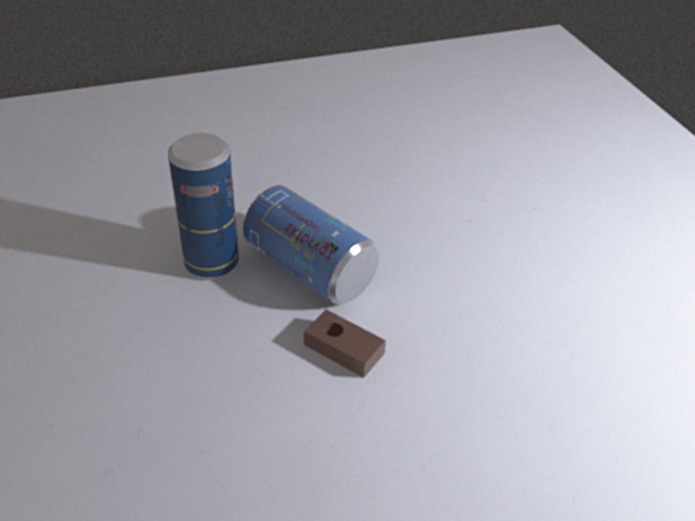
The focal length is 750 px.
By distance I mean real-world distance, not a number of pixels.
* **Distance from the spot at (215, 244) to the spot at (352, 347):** 15.9 cm
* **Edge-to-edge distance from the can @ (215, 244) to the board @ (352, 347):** 10.8 cm
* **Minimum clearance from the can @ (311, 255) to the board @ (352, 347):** 1.0 cm
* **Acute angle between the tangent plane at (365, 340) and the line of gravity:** 90°
